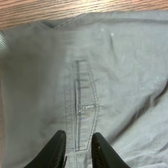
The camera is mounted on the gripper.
(1) fingers to the cloth at (140, 70) how far
Solution: Approximately 16.3 cm
